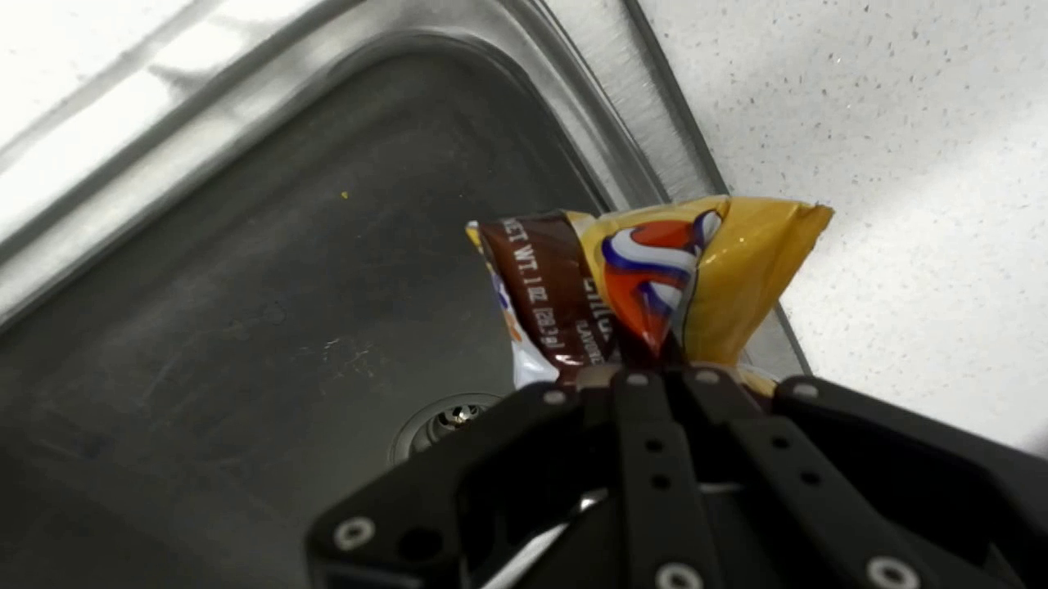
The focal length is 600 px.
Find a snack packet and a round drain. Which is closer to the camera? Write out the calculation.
Snack packet: at (682, 268), depth ≈ 14.5 cm
Round drain: at (445, 415), depth ≈ 46.0 cm
Compare the depths: 14.5 < 46.0
Closer to the camera: snack packet
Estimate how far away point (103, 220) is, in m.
0.217
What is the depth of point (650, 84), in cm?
24.4
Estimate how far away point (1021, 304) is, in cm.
36.9
